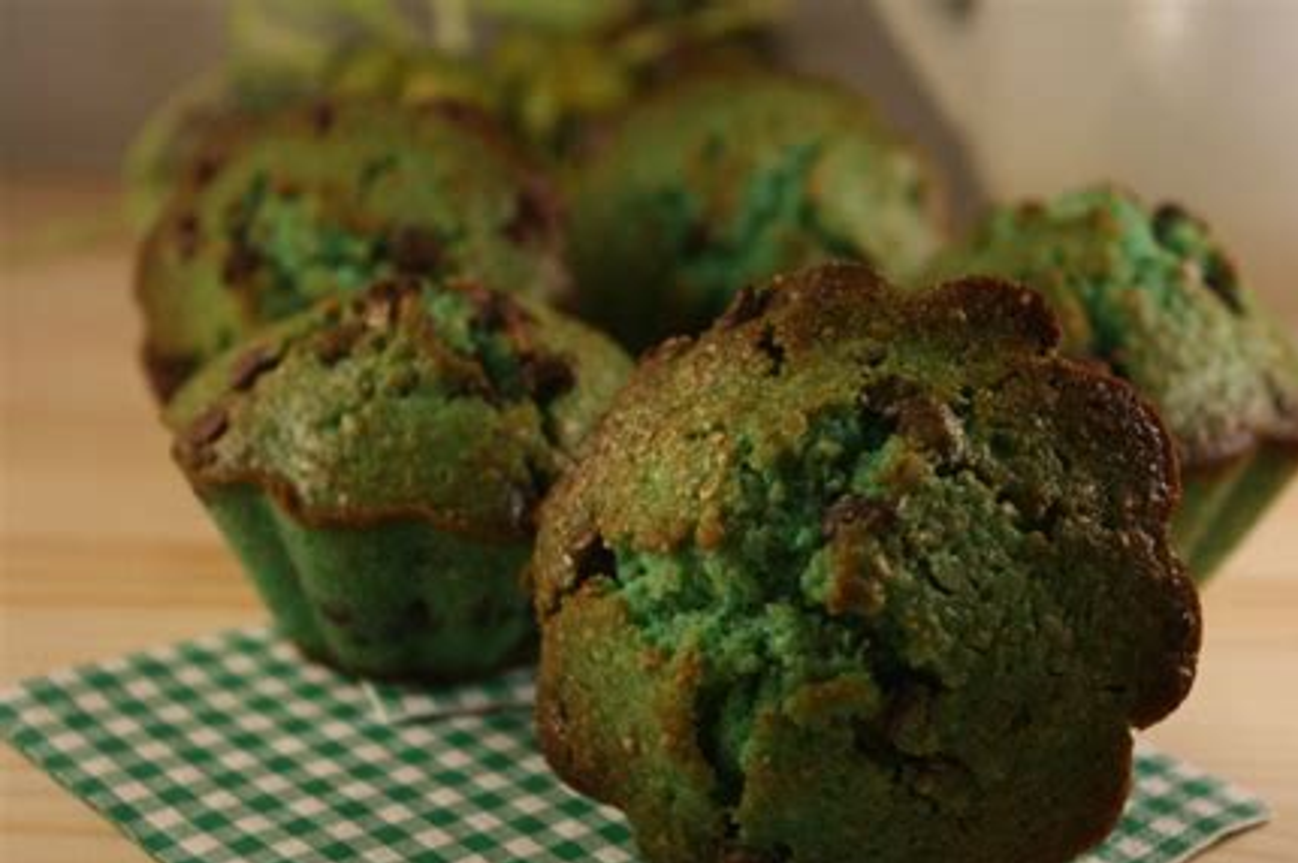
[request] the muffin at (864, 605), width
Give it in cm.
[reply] 7.9 centimetres
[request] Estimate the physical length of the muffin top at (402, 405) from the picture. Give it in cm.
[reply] 6.4 centimetres
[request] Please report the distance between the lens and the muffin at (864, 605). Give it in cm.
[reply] 39.0 centimetres
